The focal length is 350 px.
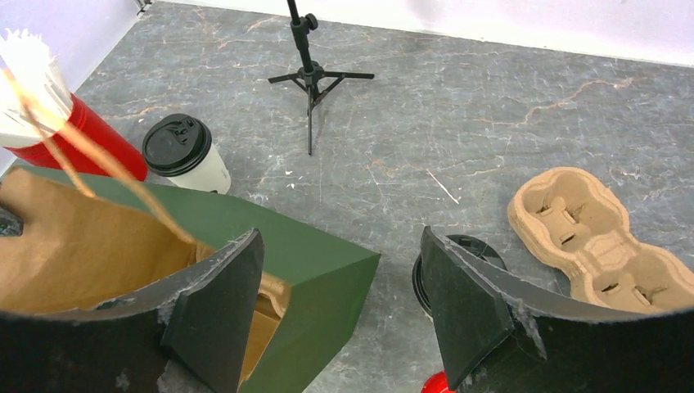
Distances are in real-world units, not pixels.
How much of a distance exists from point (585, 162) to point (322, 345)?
0.443m

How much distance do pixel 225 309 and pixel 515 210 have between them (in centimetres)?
38.0

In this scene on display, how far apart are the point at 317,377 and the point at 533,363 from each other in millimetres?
398

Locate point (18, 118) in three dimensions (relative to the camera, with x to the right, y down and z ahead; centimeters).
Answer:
(-38.0, -9.2, 40.8)

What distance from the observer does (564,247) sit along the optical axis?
0.407 meters

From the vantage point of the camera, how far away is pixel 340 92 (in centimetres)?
61.2

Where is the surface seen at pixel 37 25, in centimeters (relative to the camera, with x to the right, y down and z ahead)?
(-59.7, -33.3, 68.1)

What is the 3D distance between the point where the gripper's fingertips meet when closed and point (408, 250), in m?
0.336

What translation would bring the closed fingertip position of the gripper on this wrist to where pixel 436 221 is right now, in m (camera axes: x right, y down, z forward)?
(0.126, 0.016, 0.334)

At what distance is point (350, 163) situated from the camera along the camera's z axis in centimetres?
54.3

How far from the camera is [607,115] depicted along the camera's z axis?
53.0cm

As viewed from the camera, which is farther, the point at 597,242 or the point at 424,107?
the point at 424,107

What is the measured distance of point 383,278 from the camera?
0.455 m

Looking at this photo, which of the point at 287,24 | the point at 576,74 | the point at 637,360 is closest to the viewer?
the point at 637,360

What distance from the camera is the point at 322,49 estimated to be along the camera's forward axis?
668 millimetres

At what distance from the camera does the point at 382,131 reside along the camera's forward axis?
1.848ft

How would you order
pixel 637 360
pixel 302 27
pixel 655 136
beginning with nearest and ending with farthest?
pixel 637 360, pixel 302 27, pixel 655 136

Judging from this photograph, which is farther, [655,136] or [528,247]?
[655,136]

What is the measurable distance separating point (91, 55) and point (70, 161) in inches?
18.56

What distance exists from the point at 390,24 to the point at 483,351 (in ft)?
2.308

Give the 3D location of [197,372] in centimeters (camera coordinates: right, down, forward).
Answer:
(-3.5, 4.1, 8.3)

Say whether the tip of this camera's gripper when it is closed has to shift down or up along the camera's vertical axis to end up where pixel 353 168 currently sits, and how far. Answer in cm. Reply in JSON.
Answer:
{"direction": "up", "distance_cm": 6.1}

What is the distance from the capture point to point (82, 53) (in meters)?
0.765

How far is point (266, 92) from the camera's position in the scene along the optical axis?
0.635 meters

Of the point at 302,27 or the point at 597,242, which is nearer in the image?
the point at 597,242

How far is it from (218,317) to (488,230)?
17.11 inches

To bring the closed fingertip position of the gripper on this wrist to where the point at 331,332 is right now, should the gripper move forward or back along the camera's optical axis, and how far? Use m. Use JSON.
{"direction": "forward", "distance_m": 0.184}
